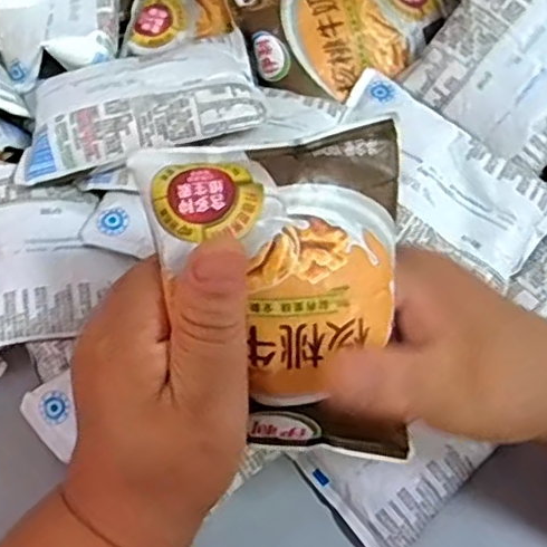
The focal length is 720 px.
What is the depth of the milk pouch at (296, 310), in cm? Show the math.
Endpoints: (381, 118), (379, 458)
Physical size ≈ 12.3 cm
Size in the image = √((381 − 379)² + (458 − 118)²) = 340 px
Depth = focal length × physical size ÷ size in the image = 720 × 12.3 ÷ 340 = 26.0 cm
